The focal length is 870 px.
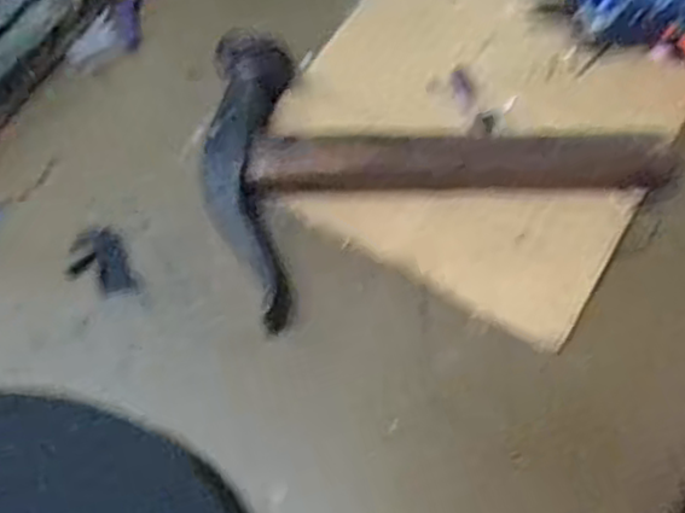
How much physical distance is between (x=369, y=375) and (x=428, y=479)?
4.2 centimetres

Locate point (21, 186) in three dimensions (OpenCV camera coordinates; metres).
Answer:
(-0.126, -0.028, 0.355)

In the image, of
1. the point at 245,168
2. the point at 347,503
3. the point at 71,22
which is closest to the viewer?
the point at 347,503

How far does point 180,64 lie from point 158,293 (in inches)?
4.32

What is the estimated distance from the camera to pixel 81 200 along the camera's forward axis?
35.4 cm

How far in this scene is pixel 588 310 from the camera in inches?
12.89

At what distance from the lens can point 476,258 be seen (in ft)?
1.10

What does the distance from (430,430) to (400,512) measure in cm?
3.0

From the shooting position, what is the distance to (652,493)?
29.5 cm

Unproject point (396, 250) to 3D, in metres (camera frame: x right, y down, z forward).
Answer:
(0.021, -0.002, 0.334)

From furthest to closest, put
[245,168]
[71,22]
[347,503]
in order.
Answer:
[71,22] → [245,168] → [347,503]

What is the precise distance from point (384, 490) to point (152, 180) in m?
0.16

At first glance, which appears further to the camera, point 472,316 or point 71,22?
point 71,22

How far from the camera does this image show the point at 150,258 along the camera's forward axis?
34.3cm

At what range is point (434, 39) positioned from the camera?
39.4 cm

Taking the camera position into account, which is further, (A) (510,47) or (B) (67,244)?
(A) (510,47)

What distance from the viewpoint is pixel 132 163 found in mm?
364

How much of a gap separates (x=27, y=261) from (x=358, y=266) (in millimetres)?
125

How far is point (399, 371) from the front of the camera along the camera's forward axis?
1.036 feet

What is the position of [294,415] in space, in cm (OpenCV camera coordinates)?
(-1.7, 5.6, 30.9)

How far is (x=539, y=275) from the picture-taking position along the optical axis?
0.33 meters

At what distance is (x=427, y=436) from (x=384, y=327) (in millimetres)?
43

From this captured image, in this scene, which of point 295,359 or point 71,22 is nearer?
point 295,359
